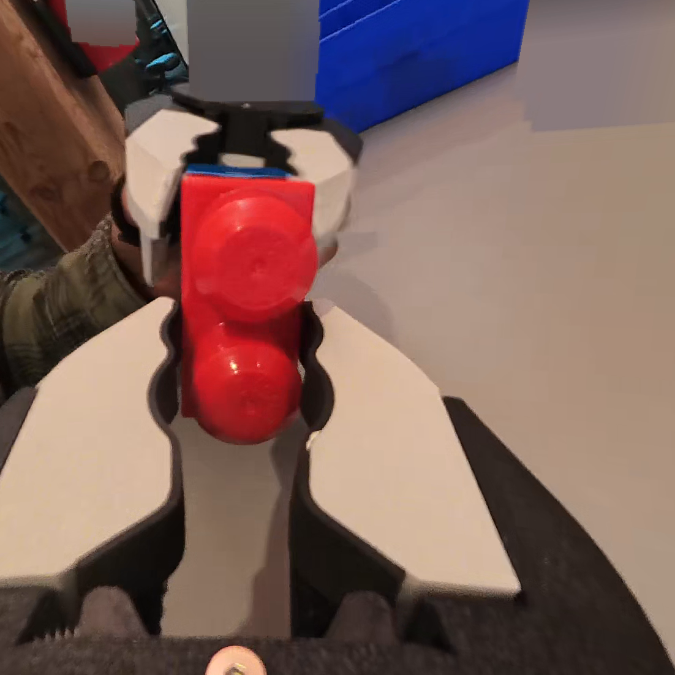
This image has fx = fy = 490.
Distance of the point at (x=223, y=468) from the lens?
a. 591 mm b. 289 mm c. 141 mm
b.
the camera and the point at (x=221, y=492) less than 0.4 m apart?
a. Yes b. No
a.
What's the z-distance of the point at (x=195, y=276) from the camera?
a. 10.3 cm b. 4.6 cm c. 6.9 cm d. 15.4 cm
a.
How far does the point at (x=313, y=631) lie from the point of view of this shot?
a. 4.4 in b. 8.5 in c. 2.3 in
b.
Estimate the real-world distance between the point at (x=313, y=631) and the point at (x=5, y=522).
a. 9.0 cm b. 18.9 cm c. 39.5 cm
b.
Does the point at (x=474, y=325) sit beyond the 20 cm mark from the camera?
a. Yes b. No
a.
